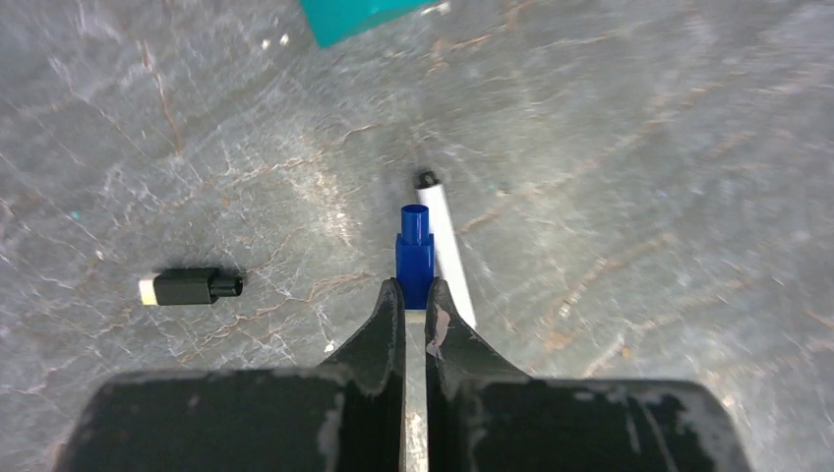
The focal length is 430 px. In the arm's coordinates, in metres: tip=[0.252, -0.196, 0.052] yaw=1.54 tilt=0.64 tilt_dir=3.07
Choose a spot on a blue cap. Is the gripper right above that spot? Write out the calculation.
Blue cap: at (414, 261)
Going straight down, the gripper lands at: (416, 258)
Gap right in the image ≈ -0.001 m
Gap up in the image ≈ 0.014 m
Image right, in the arm's axes = (cos(yaw), sin(yaw)) = (cos(1.54), sin(1.54)) = (0.031, 1.000)
Image up, in the arm's axes = (-sin(yaw), cos(yaw)) = (-1.000, 0.031)
Move = gap right × image right + gap up × image up = -0.001 × (0.031, 1.000) + 0.014 × (-1.000, 0.031) = (-0.014, -0.001) m
Goal = tip + move = (0.252, -0.196) + (-0.014, -0.001) = (0.238, -0.197) m
Length of the move = √((-0.014)² + (-0.001)²) = 0.014 m
Lined up (within 0.02 m)? 0.014 < 0.02, so yes
